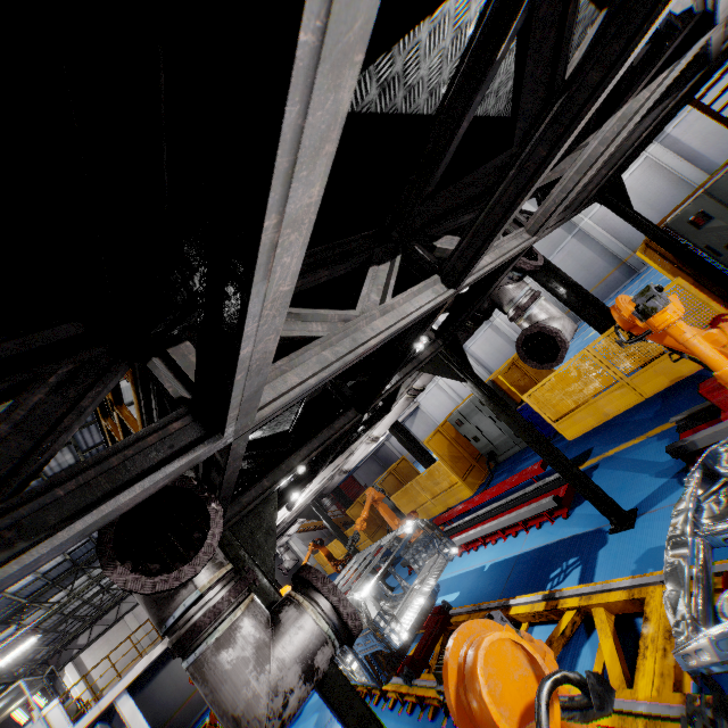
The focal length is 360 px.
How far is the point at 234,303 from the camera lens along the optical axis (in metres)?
1.01

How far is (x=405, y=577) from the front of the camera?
10586mm

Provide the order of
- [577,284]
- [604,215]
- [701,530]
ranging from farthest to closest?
[604,215], [577,284], [701,530]

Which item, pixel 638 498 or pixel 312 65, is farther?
pixel 638 498

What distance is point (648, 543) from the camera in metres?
4.32

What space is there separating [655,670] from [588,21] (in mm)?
5293

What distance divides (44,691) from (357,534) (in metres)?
30.6

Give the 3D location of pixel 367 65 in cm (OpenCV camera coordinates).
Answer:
(2, -138, 168)

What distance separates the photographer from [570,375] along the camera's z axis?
8133 millimetres

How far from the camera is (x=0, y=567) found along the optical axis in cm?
101

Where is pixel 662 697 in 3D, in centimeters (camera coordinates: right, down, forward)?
(222, 249, 271)

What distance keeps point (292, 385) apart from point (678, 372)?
8022 mm

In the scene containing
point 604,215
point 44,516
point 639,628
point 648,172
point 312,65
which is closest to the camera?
point 312,65

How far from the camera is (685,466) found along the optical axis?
486 centimetres

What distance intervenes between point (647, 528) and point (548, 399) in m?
4.44

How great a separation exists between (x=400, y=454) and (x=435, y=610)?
34625 mm

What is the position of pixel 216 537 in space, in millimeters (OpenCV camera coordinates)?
(-810, 954, 2002)

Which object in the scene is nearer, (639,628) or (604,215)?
(639,628)

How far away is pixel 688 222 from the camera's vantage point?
6.78 metres

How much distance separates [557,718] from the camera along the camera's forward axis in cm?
128

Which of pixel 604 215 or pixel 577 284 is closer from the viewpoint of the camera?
pixel 577 284

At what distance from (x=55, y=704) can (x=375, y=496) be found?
759 inches

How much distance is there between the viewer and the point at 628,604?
12.0ft
